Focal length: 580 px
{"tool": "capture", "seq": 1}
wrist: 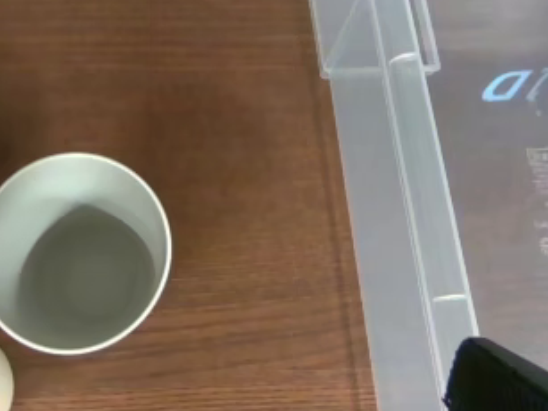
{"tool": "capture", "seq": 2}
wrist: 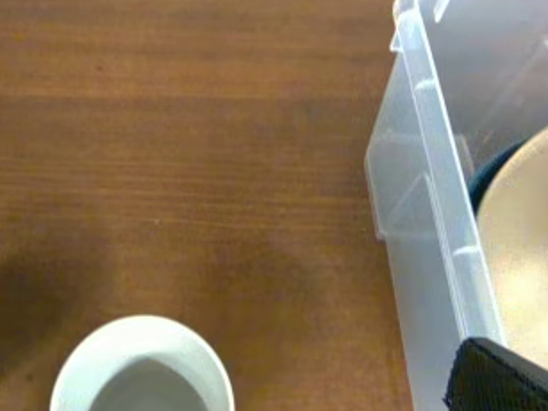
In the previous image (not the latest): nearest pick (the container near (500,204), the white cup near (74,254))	the white cup
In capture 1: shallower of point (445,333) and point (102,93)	point (445,333)
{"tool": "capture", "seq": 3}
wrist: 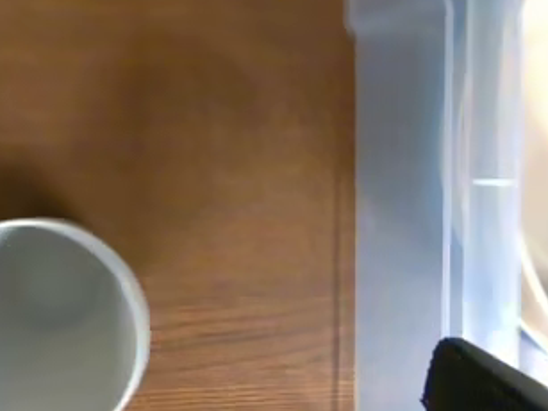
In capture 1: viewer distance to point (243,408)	0.29 meters
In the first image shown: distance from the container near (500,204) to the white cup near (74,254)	0.23 meters
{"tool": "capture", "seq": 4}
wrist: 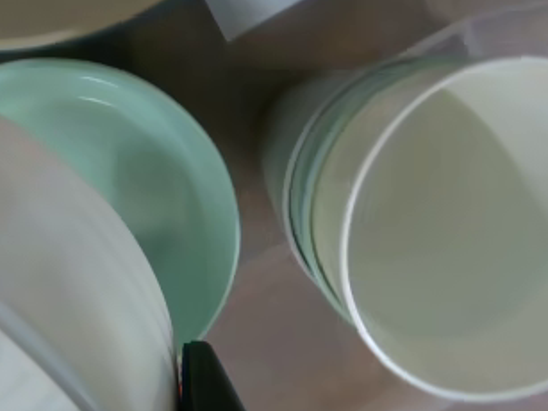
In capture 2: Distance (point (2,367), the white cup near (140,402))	0.08 meters
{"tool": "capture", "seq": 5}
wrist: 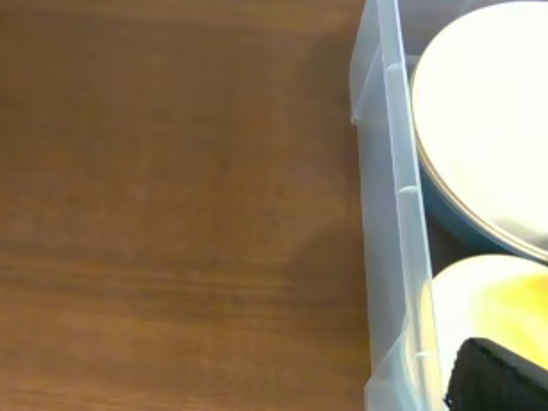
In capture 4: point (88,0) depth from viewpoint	0.17 meters
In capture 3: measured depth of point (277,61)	0.28 meters
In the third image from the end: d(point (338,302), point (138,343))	0.13 meters
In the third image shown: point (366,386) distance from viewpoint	0.31 meters
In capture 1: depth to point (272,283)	0.31 meters
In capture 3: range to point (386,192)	0.30 meters
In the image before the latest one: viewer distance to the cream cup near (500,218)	0.18 meters
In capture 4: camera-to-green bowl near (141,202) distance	0.22 meters
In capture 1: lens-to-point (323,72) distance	0.35 meters
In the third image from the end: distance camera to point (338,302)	0.30 meters
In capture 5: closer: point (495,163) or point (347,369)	point (347,369)
